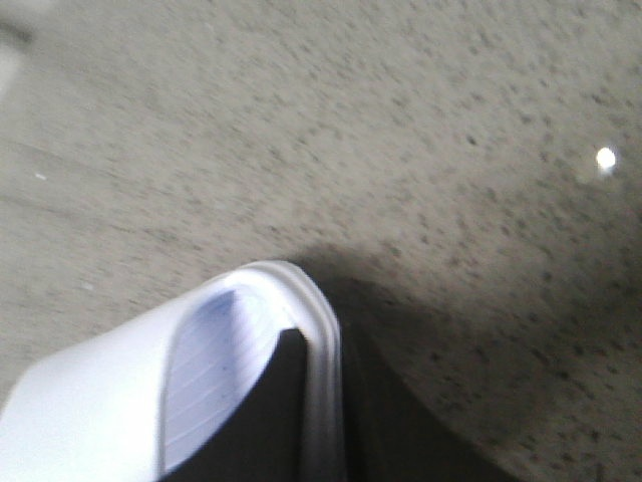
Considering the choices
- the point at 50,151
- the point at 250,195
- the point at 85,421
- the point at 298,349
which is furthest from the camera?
the point at 50,151

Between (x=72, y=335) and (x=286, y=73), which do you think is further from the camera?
(x=72, y=335)

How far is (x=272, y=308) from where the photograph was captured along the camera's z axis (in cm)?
15.6

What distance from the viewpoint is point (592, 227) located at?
12.9 centimetres

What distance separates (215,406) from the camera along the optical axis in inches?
6.42

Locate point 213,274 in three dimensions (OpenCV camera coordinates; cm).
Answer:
(-5.0, 2.0, 22.0)

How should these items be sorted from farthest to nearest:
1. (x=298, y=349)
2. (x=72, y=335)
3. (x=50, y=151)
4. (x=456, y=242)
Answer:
1. (x=50, y=151)
2. (x=72, y=335)
3. (x=456, y=242)
4. (x=298, y=349)

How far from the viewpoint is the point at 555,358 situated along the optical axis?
0.128 metres

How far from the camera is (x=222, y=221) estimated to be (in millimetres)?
223

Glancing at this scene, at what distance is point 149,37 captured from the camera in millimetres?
298

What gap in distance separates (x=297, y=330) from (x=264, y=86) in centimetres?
14.5

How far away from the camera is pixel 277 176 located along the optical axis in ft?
0.678

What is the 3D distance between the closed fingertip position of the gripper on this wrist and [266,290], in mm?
42

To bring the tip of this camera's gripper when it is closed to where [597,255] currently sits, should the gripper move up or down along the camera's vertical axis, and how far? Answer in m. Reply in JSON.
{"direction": "up", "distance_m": 0.025}

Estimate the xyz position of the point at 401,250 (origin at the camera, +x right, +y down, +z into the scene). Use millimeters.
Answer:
(25, 7, 162)

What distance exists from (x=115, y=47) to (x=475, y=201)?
0.903ft

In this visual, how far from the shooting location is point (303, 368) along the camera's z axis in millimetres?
92

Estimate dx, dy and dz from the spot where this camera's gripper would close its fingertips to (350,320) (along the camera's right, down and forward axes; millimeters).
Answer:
(8, -1, 52)

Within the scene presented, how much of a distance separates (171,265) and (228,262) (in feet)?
0.135

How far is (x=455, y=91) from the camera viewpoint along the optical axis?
162 millimetres

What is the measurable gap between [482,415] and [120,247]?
0.210 meters

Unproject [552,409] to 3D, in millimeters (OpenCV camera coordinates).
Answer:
(58, 45, 126)

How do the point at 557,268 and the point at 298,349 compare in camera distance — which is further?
the point at 557,268

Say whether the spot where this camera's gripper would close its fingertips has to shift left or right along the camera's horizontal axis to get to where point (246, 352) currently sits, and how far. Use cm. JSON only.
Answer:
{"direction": "left", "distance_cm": 2.7}

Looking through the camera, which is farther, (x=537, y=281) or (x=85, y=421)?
(x=85, y=421)

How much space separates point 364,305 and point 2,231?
13.37 inches

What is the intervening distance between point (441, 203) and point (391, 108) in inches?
1.67
